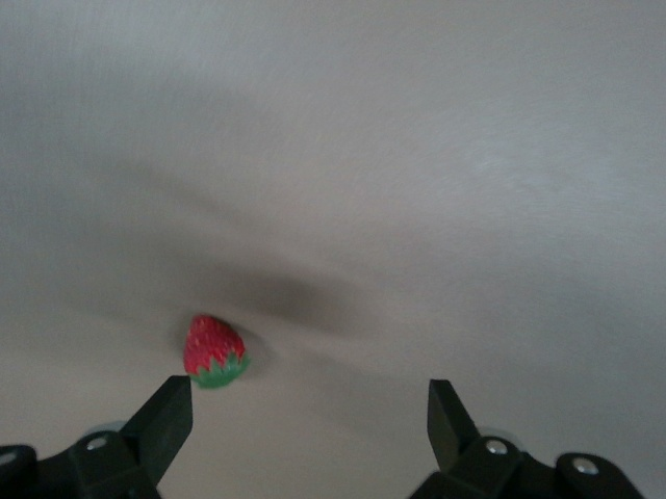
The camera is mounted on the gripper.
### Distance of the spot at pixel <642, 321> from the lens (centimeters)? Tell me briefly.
About 22.3 cm.

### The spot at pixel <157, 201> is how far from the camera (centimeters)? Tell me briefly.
The depth is 19.7 cm.

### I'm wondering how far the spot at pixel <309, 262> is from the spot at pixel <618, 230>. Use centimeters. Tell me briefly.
It comes to 16.2 cm.

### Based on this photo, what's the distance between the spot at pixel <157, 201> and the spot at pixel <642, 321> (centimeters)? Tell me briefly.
Close to 26.8 cm.

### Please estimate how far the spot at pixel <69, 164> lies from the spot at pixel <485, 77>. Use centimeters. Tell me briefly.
Approximately 20.1 cm.

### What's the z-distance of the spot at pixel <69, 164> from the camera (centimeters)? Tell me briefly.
Maybe 19.0 cm.

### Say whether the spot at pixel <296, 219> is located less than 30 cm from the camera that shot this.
Yes

